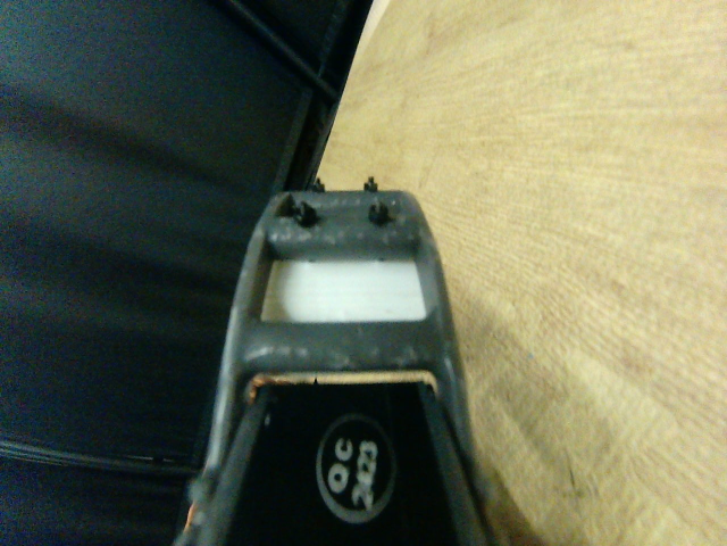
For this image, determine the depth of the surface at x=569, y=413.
118 mm
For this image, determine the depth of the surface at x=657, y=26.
123 mm
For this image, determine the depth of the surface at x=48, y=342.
519 mm
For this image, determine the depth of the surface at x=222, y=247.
577 mm
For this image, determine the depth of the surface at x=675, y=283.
101 mm
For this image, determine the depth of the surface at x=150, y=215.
527 mm
